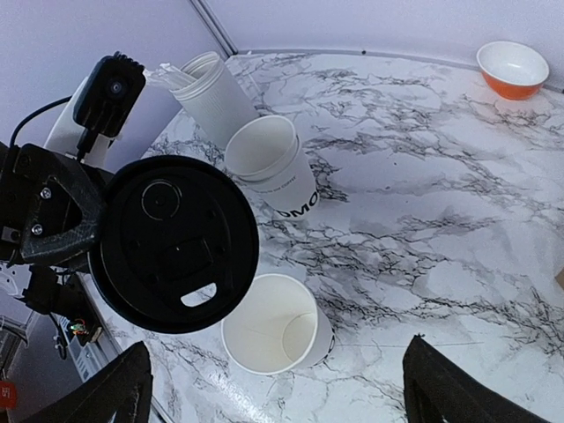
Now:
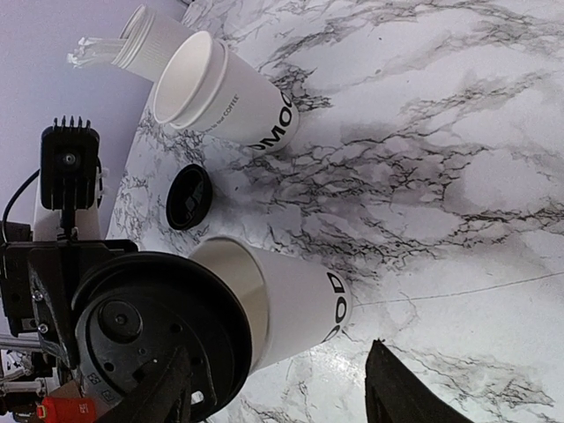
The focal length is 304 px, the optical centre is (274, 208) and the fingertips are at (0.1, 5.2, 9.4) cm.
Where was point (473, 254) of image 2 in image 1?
[425, 323]
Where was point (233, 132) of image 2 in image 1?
[279, 200]
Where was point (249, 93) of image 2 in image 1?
[302, 177]
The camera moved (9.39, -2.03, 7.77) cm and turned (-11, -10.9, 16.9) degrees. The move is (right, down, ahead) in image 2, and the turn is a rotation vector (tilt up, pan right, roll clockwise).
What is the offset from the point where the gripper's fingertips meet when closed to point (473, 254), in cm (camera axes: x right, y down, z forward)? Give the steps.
Match in image 1: (425, 323)
Lens distortion: too large to triangulate
Depth ~ 17.1 cm
Right of the camera ~ 13.2 cm
Down from the camera ~ 3.0 cm
Offset = (right, down, depth) - fingertips = (13.2, 3.0, 17.1) - (0.1, 5.2, 9.4) = (13.1, -2.2, 7.7) cm
Between the fingers? no
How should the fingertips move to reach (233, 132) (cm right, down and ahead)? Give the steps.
Match in image 1: (279, 200)
Lens distortion: small
Without the rotation = (279, 200) rotated by (11, 10.9, -16.9) degrees = (326, 131)
Parallax in x = 326 - 233 = 93 px
Pixels from centre = 326 - 274 = 52 px
Depth = (focal length * move right - pixels from centre * move ahead) / parallax = (304 * 9.39 - 52 * 7.77) / 93 = (2854.56 - 404.04) / 93 = 2450.52 / 93 = 26.3 cm
Right of the camera ~ -3.6 cm
Down from the camera ~ -6.8 cm
Offset = (right, down, depth) - fingertips = (-3.6, -6.8, 26.3) - (0.1, 5.2, 9.4) = (-3.7, -12.0, 16.9) cm
Between the fingers? no
